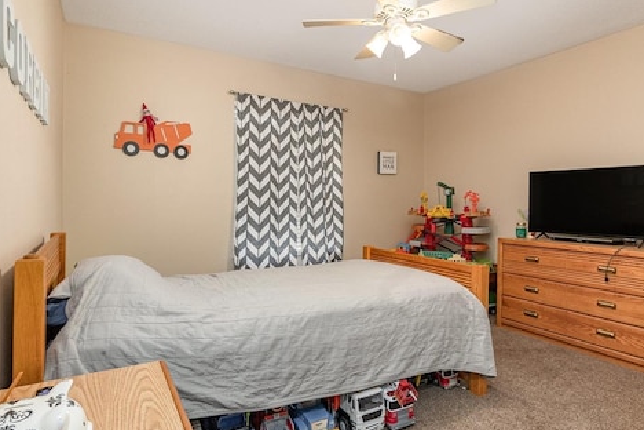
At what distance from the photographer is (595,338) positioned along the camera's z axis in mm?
2871

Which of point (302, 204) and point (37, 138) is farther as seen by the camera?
point (302, 204)

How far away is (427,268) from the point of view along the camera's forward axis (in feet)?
9.45

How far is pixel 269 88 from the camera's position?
3.73 m

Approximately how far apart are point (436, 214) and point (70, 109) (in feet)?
11.2

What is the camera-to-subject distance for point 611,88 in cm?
314

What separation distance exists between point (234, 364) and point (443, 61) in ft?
10.7

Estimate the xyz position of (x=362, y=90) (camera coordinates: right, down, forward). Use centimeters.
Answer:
(45, -139, 433)

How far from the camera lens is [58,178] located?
266cm

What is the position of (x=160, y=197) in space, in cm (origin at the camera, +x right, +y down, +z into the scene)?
(-135, -15, 327)

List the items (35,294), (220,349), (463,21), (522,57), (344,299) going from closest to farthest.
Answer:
(35,294), (220,349), (344,299), (463,21), (522,57)

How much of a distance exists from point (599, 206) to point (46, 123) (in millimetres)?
3691

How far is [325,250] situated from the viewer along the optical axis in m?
3.99

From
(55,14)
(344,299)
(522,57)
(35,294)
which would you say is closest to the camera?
(35,294)

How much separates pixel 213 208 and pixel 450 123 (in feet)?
9.31

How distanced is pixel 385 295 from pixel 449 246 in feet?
8.78

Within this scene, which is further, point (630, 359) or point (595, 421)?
point (630, 359)

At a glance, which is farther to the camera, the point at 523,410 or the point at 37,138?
the point at 523,410

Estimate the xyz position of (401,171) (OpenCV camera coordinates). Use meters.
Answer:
(0.94, -0.52, 4.63)

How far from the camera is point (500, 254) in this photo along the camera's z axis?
3541 millimetres

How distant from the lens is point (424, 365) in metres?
2.06

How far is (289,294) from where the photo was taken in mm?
2000

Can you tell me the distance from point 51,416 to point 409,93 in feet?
15.3
